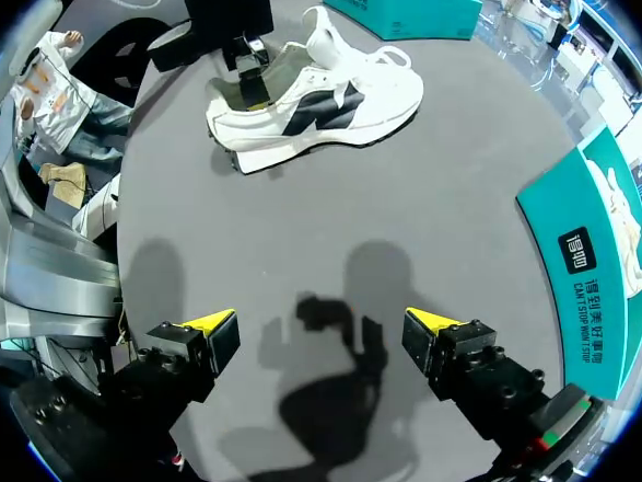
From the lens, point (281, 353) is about 231 millimetres away.
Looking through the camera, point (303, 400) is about 215 millimetres away.
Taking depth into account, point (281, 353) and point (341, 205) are 180 millimetres apart.
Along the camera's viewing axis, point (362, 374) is 218 millimetres out.
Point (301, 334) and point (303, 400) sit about 81 millimetres from each other.
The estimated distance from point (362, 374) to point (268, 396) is 110 millimetres.
